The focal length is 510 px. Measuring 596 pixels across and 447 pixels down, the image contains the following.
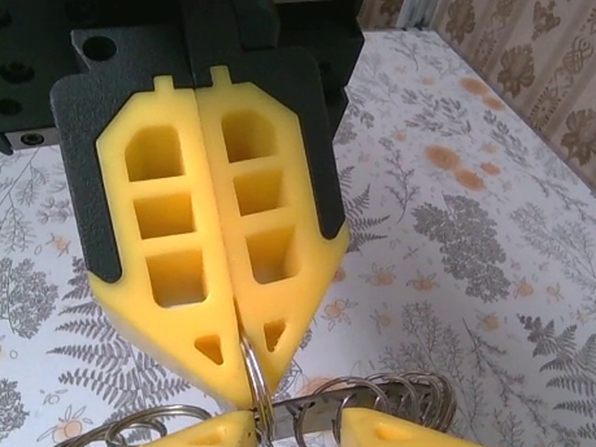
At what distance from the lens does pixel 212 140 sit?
9.9 centimetres

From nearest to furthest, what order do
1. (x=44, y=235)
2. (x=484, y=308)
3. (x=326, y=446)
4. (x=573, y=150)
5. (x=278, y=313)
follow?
(x=278, y=313) → (x=326, y=446) → (x=44, y=235) → (x=484, y=308) → (x=573, y=150)

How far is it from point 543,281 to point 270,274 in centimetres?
42.5

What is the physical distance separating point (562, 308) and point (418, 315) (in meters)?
0.140

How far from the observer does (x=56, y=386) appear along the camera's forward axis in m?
0.326

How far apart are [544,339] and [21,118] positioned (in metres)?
0.421

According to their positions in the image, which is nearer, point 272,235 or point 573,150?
point 272,235

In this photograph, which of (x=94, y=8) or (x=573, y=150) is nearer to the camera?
(x=94, y=8)

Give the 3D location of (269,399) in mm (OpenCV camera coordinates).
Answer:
(-6, 34, 97)

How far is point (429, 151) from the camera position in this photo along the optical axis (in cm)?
57.3

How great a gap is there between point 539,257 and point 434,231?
105 millimetres

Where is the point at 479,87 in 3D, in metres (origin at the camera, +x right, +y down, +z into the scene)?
(0.246, -0.183, 0.692)

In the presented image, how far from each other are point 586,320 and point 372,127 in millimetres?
294

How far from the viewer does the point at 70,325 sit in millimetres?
357

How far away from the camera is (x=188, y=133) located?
0.319 ft

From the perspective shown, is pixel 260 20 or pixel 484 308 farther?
pixel 484 308

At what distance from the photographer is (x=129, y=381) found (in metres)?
0.337

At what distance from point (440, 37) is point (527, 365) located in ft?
1.807

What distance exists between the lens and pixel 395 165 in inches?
21.42

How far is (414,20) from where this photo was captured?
0.848m

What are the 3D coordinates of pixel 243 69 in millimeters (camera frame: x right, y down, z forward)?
(-11, -31, 102)

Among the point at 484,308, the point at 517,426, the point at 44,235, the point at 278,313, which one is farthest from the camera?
the point at 484,308

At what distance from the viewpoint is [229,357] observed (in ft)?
0.313
